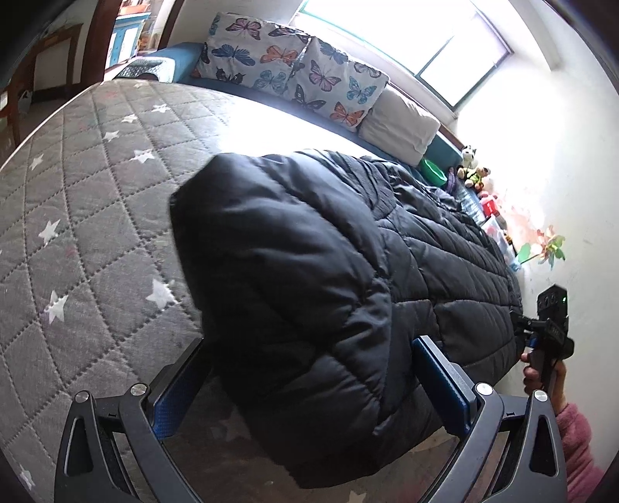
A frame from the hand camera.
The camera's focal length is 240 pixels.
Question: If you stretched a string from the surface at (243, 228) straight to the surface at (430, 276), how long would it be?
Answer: about 12.5 cm

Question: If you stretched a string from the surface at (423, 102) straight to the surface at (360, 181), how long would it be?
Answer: about 266.2 cm

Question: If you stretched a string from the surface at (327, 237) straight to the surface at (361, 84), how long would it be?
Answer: about 166.5 cm

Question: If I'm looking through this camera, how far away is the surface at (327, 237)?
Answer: about 10.7 cm

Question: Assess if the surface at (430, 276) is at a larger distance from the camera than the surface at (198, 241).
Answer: yes

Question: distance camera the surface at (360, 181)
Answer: about 17.4 cm

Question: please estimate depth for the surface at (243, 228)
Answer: about 9.6 cm

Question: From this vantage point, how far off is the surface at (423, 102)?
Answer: about 185.5 cm

